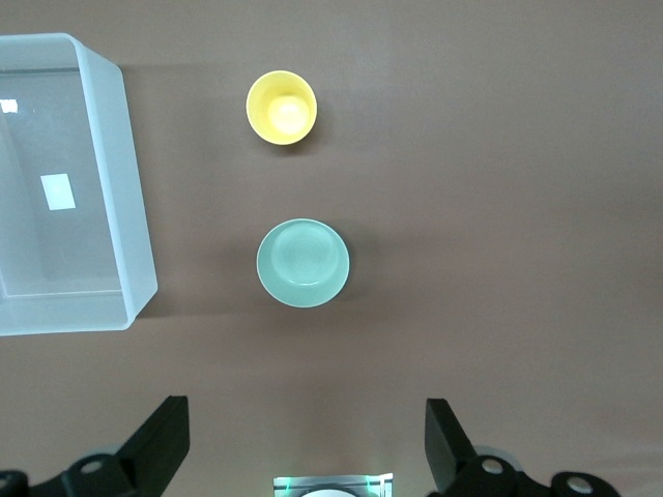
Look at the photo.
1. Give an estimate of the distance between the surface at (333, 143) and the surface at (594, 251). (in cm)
40.1 centimetres.
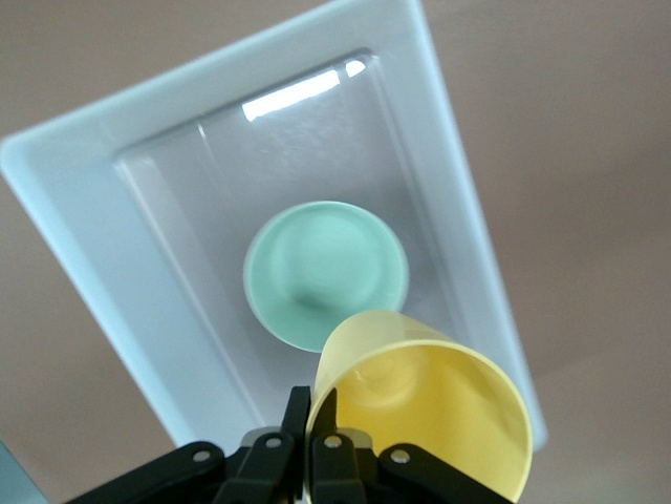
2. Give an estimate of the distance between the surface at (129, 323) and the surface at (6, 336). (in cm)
16.7 centimetres.
